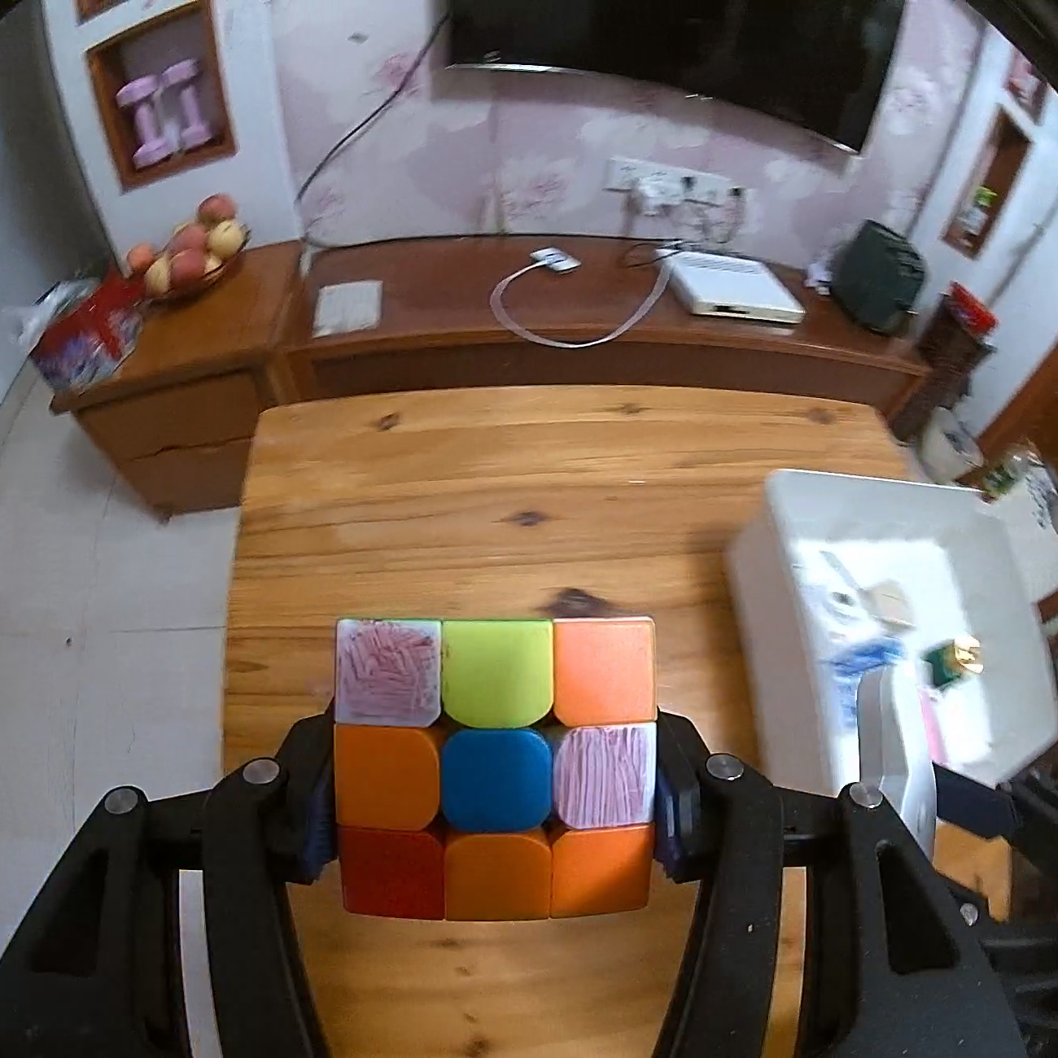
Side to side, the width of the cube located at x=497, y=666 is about 18 mm.
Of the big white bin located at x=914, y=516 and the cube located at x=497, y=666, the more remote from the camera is the big white bin.
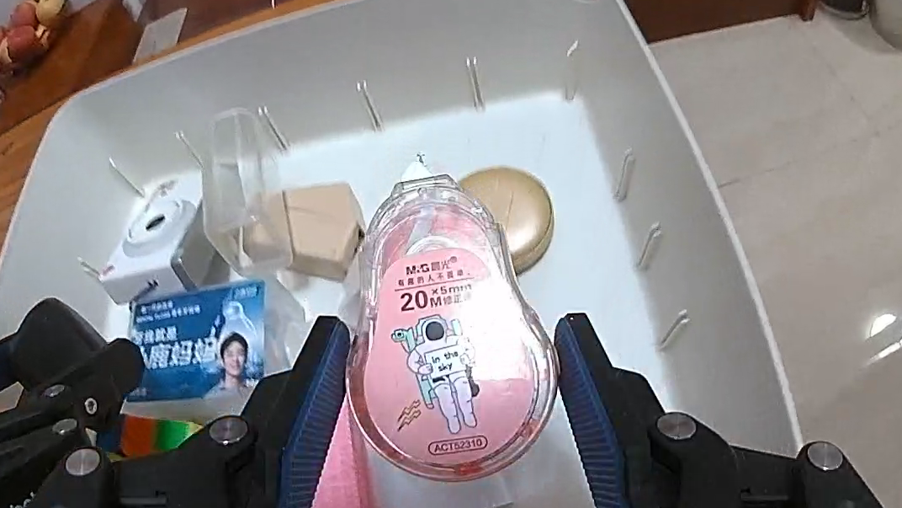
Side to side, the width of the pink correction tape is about 42 mm.
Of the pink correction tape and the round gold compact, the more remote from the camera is the round gold compact.
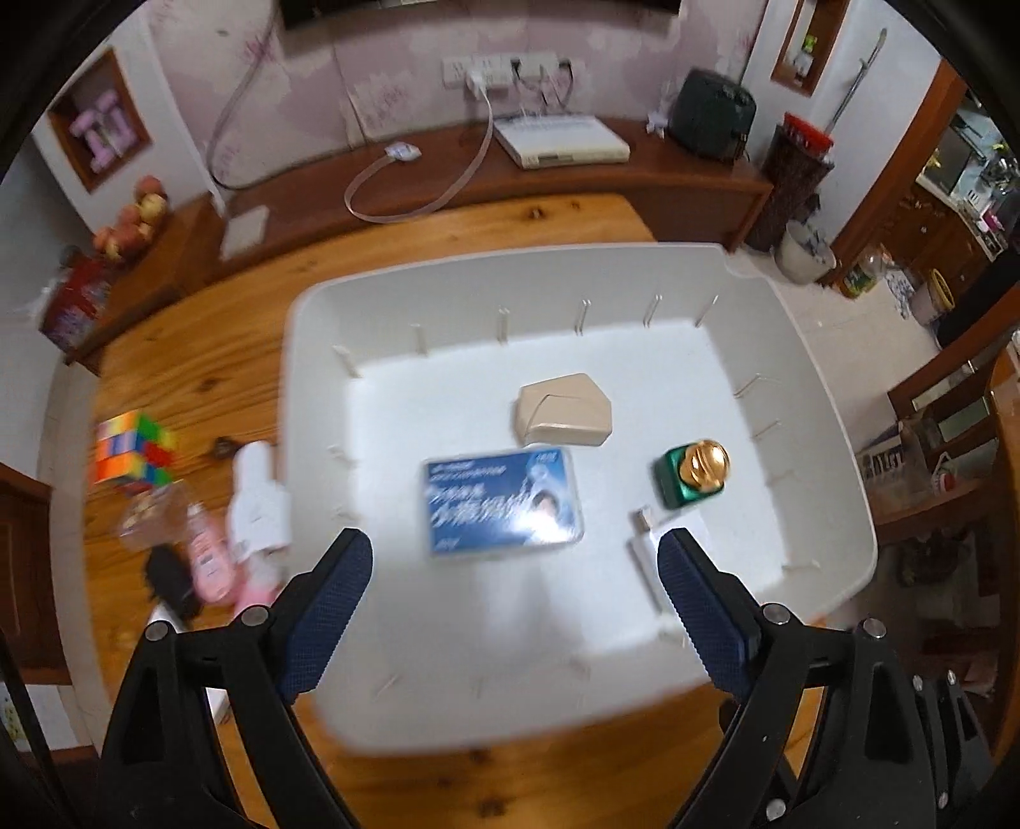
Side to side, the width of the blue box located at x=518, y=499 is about 52 mm.
